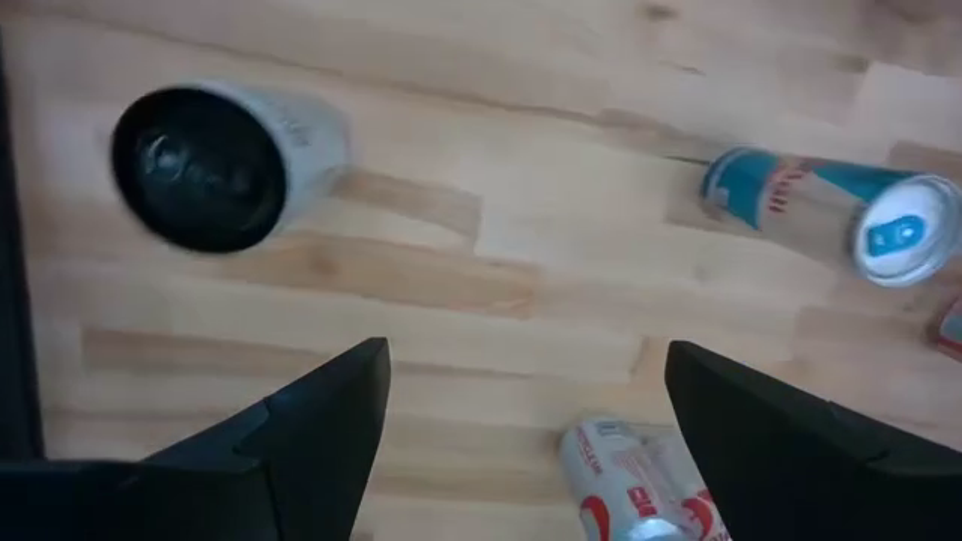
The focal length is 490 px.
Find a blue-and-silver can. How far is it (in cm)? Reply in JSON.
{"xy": [866, 217], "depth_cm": 21.5}
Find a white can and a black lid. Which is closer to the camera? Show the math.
White can: at (620, 487), depth ≈ 32.0 cm
Black lid: at (196, 155), depth ≈ 15.2 cm
Compare the depths: 15.2 < 32.0
Closer: black lid
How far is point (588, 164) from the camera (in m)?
0.33
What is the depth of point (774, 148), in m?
0.34
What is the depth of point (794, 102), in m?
0.33
